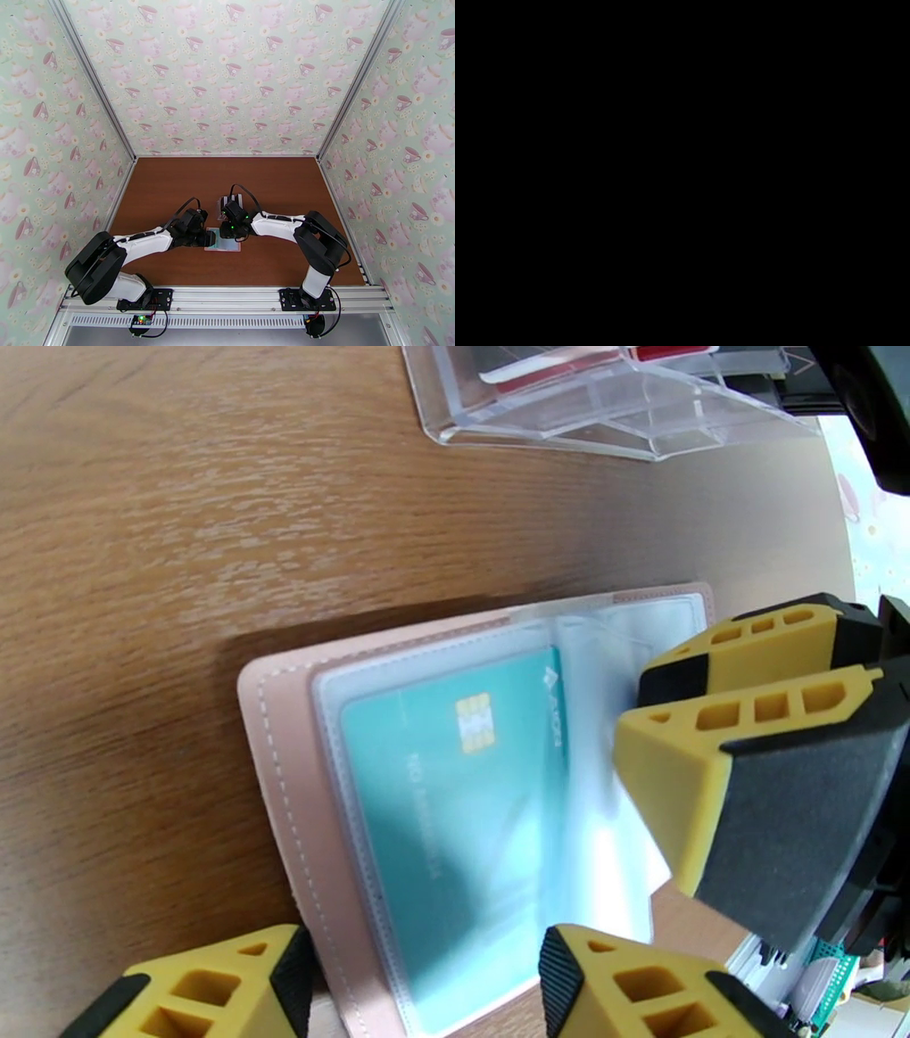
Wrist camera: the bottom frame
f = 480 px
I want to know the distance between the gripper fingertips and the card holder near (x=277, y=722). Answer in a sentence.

That's about 55 millimetres.

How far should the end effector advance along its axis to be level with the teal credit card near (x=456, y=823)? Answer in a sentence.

The teal credit card near (x=456, y=823) is 18 millimetres ahead.

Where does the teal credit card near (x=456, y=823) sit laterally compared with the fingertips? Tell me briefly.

Just about 3 millimetres to the right.

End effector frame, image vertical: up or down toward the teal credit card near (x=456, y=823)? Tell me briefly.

Up, in the camera frame.

